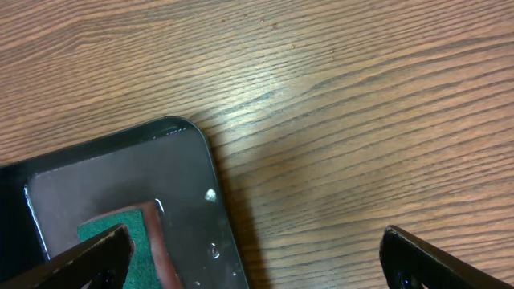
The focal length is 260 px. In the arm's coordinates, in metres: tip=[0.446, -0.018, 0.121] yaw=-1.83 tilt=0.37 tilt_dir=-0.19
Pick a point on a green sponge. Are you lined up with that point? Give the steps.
Green sponge: at (141, 275)
Going straight down, the gripper lands at: (259, 176)
Offset right in the image ≈ -0.090 m
Offset up in the image ≈ -0.075 m
Image right, in the arm's axes = (cos(yaw), sin(yaw)) = (cos(-1.83), sin(-1.83)) = (-0.256, -0.967)
Image up, in the arm's axes = (-sin(yaw), cos(yaw)) = (0.967, -0.256)
Move = offset right · image right + offset up · image up = -0.090 · (-0.256, -0.967) + (-0.075) · (0.967, -0.256) = (-0.049, 0.106) m
Target = tip + move = (0.446, -0.018) + (-0.049, 0.106) = (0.397, 0.088) m
Length of the move = √((-0.049)² + 0.106²) = 0.117 m
Lined up (within 0.02 m)? 0.117 ≥ 0.02, so no
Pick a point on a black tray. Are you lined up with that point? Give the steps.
Black tray: at (145, 164)
Going straight down, the gripper lands at: (259, 176)
Offset right in the image ≈ -0.095 m
Offset up in the image ≈ 0.009 m
Image right, in the arm's axes = (cos(yaw), sin(yaw)) = (cos(-1.83), sin(-1.83)) = (-0.256, -0.967)
Image up, in the arm's axes = (-sin(yaw), cos(yaw)) = (0.967, -0.256)
Move = offset right · image right + offset up · image up = -0.095 · (-0.256, -0.967) + 0.009 · (0.967, -0.256) = (0.033, 0.090) m
Target = tip + move = (0.446, -0.018) + (0.033, 0.090) = (0.479, 0.072) m
Length of the move = √(0.033² + 0.090²) = 0.096 m
Lined up (within 0.02 m)? 0.096 ≥ 0.02, so no
